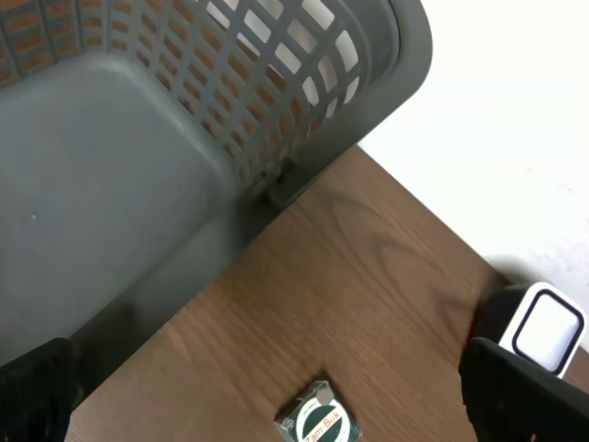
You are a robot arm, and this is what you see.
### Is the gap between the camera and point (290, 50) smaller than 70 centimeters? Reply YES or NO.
YES.

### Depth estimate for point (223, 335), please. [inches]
Roughly 15.9 inches.

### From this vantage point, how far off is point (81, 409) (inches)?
Roughly 13.2 inches.

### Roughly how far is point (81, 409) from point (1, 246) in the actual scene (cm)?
Roughly 15.7 centimeters.

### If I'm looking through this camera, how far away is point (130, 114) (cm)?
Roughly 39.3 centimeters.

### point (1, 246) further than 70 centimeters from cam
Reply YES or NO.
NO.

